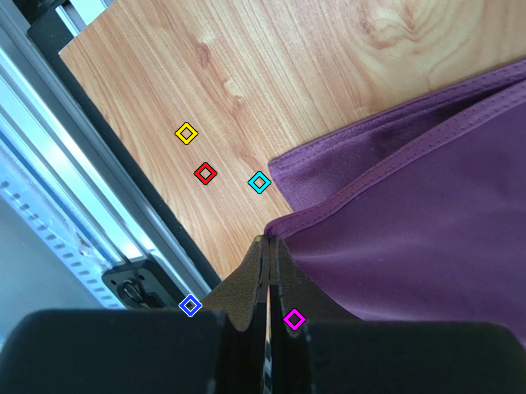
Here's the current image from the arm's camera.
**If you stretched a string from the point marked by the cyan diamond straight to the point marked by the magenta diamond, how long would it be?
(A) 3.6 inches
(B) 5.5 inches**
B

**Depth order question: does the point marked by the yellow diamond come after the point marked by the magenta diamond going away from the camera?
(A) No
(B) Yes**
B

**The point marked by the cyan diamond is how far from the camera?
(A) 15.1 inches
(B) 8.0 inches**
B

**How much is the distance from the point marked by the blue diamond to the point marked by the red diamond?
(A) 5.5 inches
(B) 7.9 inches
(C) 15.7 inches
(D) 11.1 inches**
A

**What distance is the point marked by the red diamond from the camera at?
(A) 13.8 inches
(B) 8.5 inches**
B

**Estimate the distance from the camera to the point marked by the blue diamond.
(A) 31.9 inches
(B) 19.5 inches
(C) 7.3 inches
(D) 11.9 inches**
D

